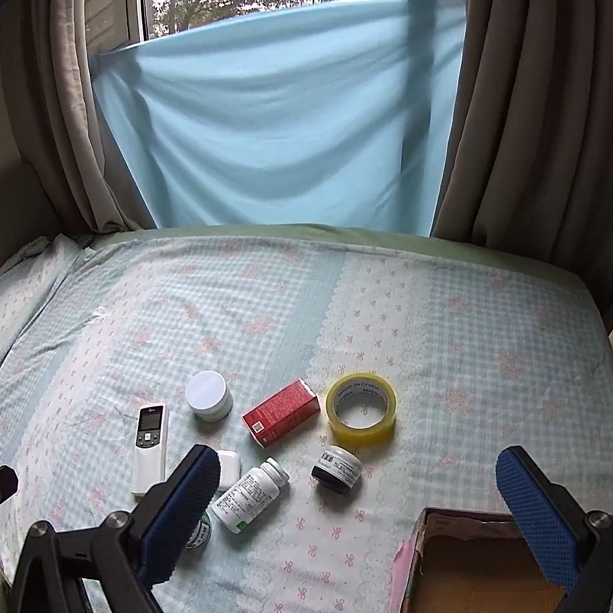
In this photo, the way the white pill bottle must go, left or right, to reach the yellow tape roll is right.
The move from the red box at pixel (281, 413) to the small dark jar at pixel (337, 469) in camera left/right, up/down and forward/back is 3 in to the right, 2 in down and 2 in back.
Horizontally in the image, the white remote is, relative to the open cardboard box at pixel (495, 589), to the left.
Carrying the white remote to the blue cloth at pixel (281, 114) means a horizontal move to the right in the frame.
